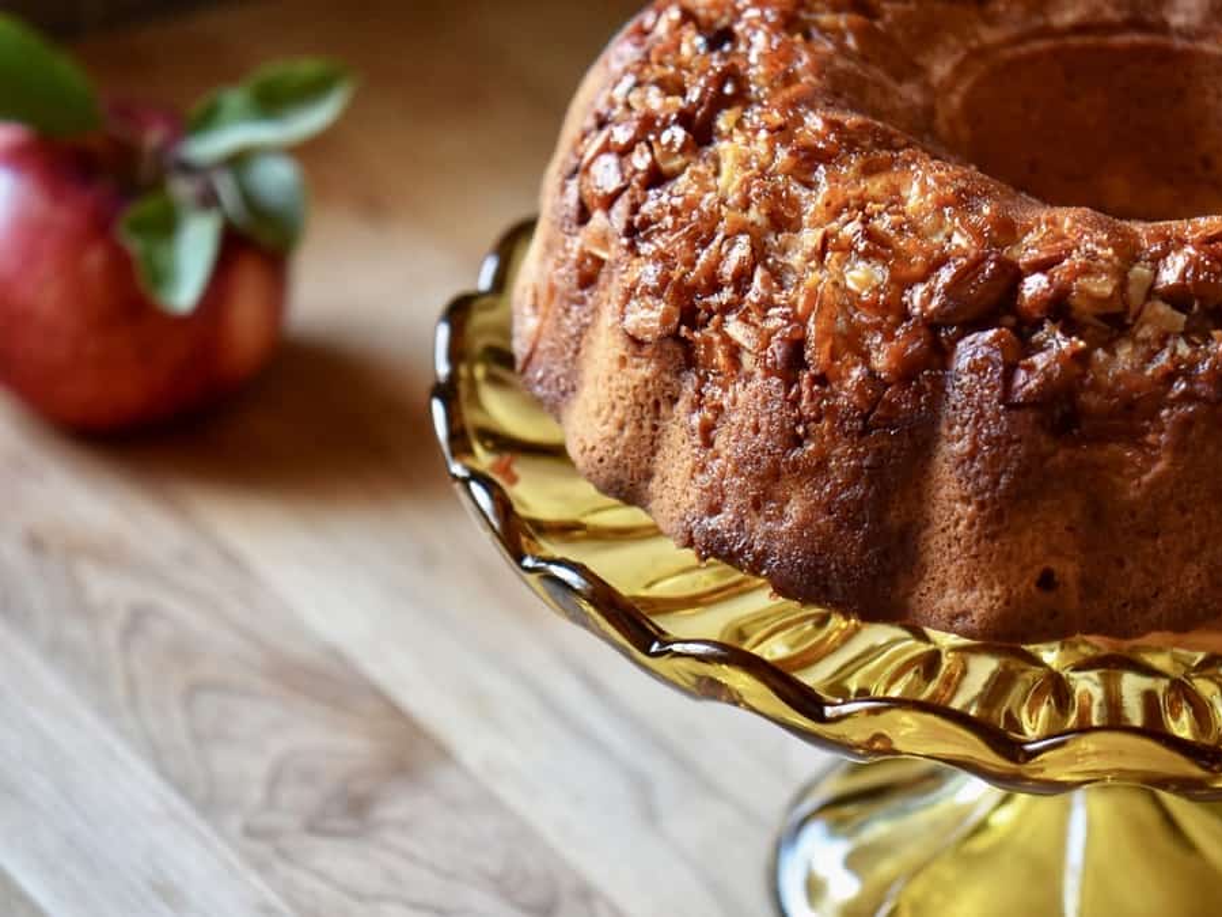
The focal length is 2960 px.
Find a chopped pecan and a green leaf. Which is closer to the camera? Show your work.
Chopped pecan: at (964, 290), depth ≈ 51.0 cm
Green leaf: at (268, 112), depth ≈ 74.9 cm
Compare the depths: 51.0 < 74.9
Answer: chopped pecan
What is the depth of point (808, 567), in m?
0.516
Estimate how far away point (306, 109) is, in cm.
74.7
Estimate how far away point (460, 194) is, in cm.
83.4
